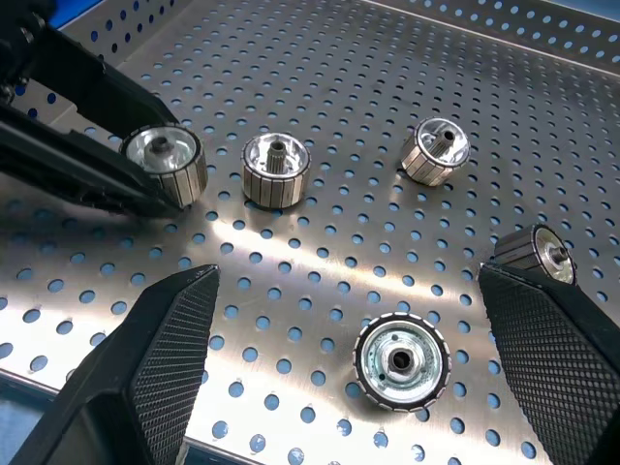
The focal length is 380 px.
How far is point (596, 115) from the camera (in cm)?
34.6
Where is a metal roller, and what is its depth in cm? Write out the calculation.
Pixel: (276, 160)
Opposite edges: (276, 134), (276, 207)
Size in pixels = 207 − 134 = 73 px
True size ≈ 4.2 cm
Depth = focal length × true size / size in pixels = 380 × 4.2 / 73 = 21.9 cm
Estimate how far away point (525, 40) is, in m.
0.39
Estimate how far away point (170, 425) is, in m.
0.07
